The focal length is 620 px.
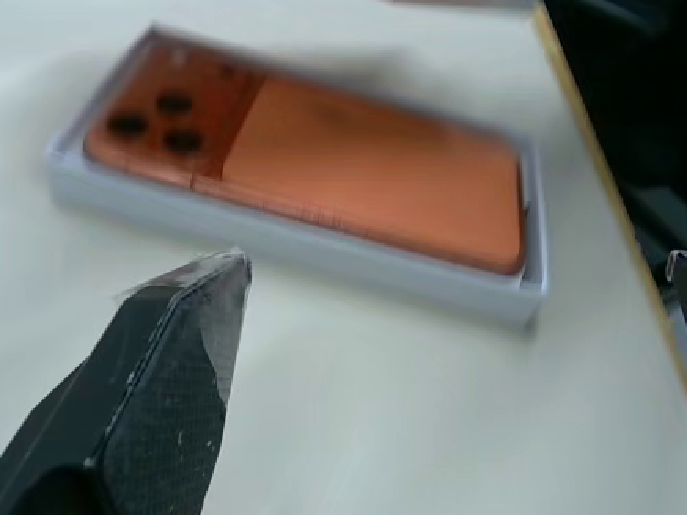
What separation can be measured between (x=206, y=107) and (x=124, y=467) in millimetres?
186

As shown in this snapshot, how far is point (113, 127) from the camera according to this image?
0.704ft

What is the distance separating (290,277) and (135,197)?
5.7 centimetres

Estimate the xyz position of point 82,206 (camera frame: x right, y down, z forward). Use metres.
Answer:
(-0.085, -0.017, 0.208)

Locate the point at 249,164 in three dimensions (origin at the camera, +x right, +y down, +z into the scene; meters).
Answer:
(-0.032, -0.033, 0.217)

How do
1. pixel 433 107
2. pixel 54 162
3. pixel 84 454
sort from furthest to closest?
pixel 433 107, pixel 54 162, pixel 84 454

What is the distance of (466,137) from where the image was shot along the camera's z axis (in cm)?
25.5

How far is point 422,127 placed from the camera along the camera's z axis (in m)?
0.252

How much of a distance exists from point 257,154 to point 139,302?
0.152m

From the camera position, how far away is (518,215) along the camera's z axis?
23.0 cm

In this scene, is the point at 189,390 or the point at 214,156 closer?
the point at 189,390

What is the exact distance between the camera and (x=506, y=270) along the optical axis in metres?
0.215

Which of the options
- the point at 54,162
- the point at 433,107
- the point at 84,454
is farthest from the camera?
the point at 433,107

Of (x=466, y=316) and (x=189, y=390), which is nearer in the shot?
(x=189, y=390)

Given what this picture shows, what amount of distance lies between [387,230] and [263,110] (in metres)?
0.069

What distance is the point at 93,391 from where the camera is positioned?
0.208 ft

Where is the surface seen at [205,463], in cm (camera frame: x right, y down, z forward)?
(-1.8, 2.6, 8.2)

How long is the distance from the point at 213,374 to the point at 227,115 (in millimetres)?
162

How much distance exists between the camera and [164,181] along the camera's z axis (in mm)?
208

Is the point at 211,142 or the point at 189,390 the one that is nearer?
the point at 189,390

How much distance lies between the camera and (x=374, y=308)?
0.677 feet

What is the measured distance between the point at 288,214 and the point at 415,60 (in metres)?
0.140

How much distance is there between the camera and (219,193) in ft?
0.683
